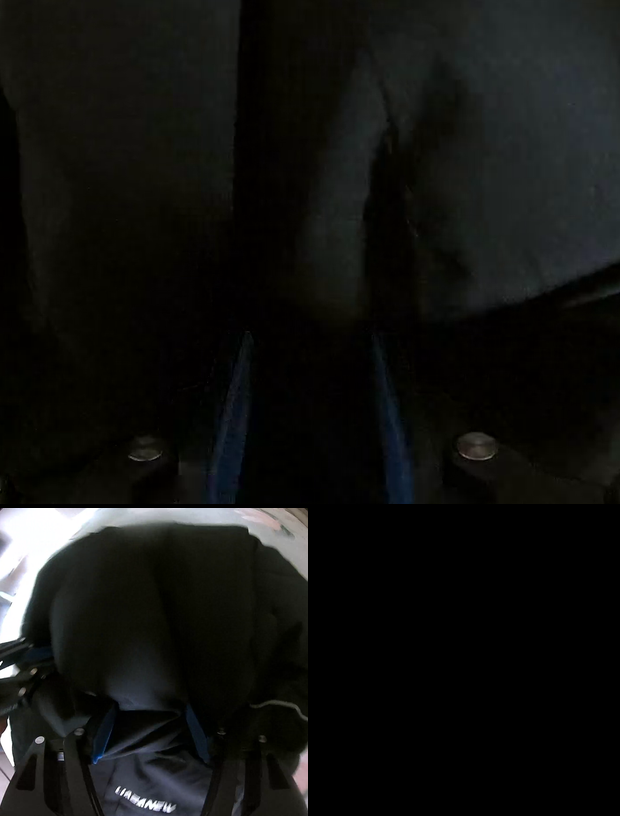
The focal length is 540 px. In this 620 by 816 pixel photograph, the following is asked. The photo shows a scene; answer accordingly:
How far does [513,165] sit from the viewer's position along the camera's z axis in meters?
0.110

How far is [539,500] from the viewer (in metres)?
0.067

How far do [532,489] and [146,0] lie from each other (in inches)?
4.15

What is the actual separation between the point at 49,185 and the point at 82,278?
18 mm

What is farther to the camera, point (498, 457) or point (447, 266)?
point (447, 266)

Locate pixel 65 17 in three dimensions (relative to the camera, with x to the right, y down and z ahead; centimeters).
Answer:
(-4.5, -4.2, 8.5)

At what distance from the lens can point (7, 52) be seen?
84 millimetres

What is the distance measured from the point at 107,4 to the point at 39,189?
3.7 centimetres

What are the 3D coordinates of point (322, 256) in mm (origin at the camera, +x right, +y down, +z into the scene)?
(2, 1, 108)

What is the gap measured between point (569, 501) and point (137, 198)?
3.47 inches

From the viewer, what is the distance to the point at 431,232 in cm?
11.2

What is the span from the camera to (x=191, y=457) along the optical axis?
0.081 meters

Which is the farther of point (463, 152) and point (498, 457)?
point (463, 152)

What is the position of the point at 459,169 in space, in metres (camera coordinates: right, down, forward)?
(0.031, -0.017, 0.109)

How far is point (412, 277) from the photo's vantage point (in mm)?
114

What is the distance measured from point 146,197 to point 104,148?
12 millimetres

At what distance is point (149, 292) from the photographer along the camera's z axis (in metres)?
0.100

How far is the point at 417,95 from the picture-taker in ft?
0.344

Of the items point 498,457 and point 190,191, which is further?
point 190,191

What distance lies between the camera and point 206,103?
0.098 meters

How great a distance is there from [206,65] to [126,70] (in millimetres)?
15
